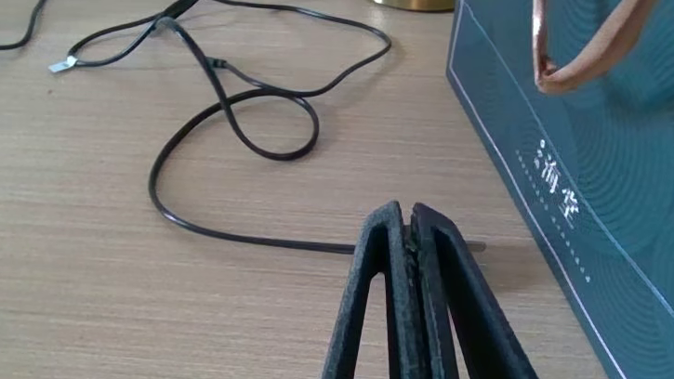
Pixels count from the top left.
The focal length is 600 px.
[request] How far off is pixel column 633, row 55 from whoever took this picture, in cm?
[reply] 20.7 cm
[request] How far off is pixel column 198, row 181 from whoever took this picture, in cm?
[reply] 34.2 cm
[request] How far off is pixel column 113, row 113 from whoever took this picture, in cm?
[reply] 39.2 cm
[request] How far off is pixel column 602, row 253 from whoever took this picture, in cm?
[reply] 24.2 cm
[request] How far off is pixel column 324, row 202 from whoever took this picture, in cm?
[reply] 32.7 cm
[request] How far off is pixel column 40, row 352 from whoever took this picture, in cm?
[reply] 26.1 cm
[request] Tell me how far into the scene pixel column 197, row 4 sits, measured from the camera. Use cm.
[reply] 49.9 cm
